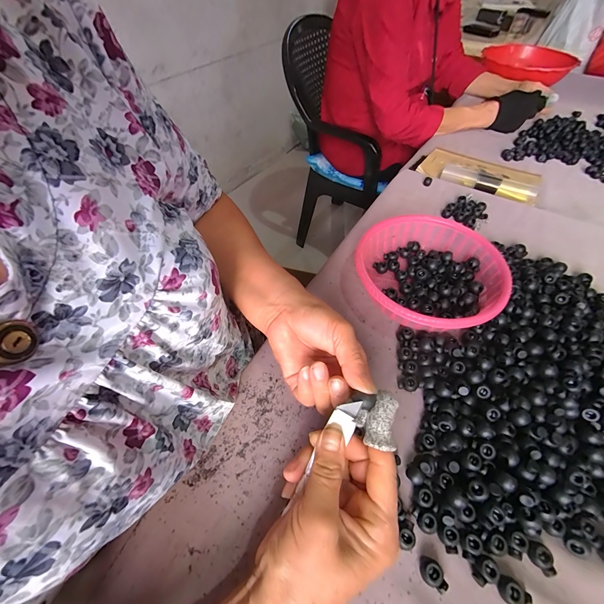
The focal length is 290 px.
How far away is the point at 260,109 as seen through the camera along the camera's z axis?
4.538 ft

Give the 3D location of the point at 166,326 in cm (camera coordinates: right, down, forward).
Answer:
(-9.4, 1.7, 19.8)

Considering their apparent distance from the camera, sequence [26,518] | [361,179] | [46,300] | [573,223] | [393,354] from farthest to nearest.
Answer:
[361,179] > [573,223] > [393,354] > [46,300] > [26,518]

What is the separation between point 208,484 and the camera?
25.2cm

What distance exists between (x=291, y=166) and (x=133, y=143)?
170.7 cm

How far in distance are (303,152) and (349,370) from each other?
5.966 feet

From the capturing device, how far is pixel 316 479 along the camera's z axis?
18.6 cm

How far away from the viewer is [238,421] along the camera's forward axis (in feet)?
0.924

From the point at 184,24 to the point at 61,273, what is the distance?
4.144 feet

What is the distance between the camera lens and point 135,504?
178mm

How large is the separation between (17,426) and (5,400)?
15mm

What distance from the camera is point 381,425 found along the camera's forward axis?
0.662ft

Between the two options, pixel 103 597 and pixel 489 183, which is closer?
pixel 103 597

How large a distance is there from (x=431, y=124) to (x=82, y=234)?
733 millimetres

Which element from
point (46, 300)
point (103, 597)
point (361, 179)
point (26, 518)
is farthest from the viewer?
point (361, 179)

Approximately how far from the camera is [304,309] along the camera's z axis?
25.0 centimetres

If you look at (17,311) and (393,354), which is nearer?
(17,311)

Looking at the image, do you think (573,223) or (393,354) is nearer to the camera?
(393,354)

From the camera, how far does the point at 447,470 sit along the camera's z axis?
24.4 cm

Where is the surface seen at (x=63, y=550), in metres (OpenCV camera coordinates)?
(-0.118, 0.123, 0.142)

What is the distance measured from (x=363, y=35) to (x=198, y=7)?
763 mm

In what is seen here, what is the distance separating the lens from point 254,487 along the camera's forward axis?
0.250 m

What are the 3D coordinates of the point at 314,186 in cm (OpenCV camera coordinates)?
(4.5, -40.7, 100.8)
